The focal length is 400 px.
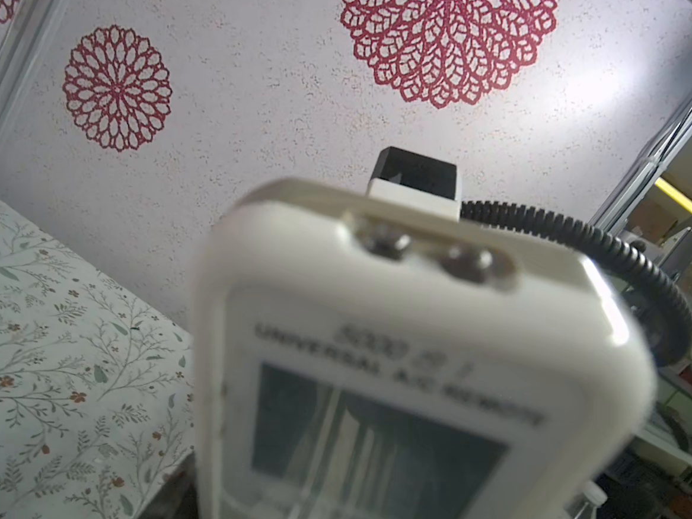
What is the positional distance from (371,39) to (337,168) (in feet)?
0.715

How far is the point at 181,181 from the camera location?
2.419ft

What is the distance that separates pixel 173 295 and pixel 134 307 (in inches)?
3.81

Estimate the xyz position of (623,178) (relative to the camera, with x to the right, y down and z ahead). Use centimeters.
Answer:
(49.0, -13.7, 73.6)

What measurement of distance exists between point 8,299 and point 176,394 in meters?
0.259

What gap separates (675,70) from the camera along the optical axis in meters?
0.705

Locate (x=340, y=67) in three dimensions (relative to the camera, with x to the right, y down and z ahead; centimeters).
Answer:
(-1.4, -32.2, 70.0)

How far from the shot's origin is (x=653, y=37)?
694 millimetres

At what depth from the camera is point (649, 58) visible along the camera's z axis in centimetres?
70.1

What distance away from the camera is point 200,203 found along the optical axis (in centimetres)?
74.6

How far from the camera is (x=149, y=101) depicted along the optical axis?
27.92 inches

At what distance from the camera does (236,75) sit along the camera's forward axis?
0.702m

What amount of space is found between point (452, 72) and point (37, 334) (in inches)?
29.27

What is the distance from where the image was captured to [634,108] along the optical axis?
716mm

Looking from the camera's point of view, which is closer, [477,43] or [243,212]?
[243,212]

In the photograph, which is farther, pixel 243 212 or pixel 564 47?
pixel 564 47
